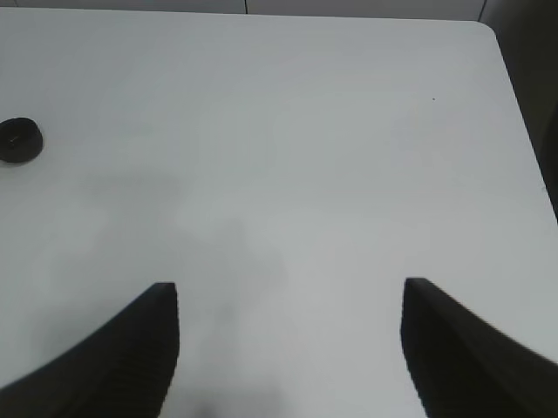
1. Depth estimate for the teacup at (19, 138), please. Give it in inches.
16.9
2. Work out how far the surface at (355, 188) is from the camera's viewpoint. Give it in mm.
430
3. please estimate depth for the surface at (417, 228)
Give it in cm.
40.4
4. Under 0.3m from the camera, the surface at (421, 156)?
no
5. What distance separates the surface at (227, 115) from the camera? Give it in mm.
486
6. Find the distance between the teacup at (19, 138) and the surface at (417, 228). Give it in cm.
39.0
